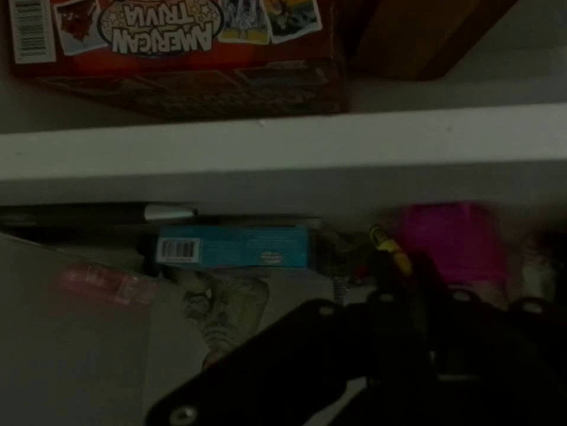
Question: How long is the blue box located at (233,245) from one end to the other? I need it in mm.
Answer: 87 millimetres

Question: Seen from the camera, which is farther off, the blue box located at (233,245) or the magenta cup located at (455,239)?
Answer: the blue box

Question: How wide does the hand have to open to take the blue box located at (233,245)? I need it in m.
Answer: 0.022 metres

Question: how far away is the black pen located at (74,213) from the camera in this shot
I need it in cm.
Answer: 22.2 centimetres

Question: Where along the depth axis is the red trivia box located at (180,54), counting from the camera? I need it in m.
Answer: 0.341 metres

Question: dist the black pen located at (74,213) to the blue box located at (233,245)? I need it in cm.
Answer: 8.2 centimetres

